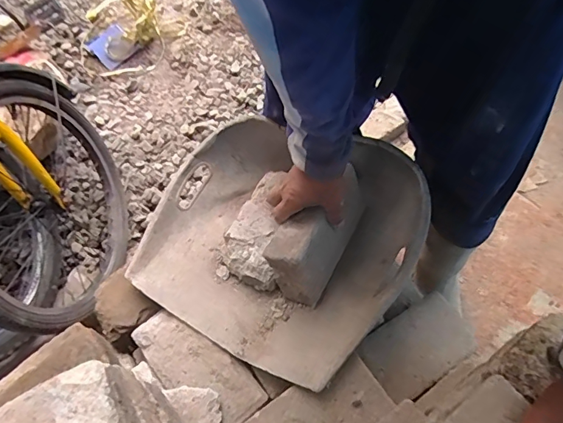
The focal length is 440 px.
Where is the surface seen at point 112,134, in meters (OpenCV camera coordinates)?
(-0.454, -0.206, 1.172)

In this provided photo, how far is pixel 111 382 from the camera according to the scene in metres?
0.434

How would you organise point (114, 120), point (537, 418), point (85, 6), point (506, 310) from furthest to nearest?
point (85, 6) > point (114, 120) > point (506, 310) > point (537, 418)

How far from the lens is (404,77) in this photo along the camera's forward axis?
0.593 m

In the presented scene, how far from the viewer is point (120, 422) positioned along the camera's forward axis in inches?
16.08

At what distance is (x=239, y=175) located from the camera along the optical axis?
813 millimetres

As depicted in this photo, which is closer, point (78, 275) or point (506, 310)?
point (78, 275)

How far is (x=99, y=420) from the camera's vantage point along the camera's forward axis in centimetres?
40.1

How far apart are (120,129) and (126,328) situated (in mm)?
669

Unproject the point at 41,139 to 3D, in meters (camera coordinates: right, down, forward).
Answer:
(-0.563, -0.169, 1.019)

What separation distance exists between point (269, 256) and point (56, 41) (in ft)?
3.810

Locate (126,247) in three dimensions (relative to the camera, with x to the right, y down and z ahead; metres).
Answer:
(-0.370, 0.087, 1.046)

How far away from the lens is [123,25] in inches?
56.44

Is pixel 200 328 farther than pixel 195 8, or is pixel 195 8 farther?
pixel 195 8

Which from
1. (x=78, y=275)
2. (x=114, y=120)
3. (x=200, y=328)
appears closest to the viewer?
(x=200, y=328)

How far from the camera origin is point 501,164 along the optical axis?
0.617m

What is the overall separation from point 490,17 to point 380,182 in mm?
289

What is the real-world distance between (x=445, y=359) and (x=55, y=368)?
53.5 centimetres

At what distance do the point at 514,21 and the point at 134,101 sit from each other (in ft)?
3.357

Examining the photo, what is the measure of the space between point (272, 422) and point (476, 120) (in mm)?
473

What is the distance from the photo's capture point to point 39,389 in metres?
0.423

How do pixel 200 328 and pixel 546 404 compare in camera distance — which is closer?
pixel 546 404

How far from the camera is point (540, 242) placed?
1.131 m
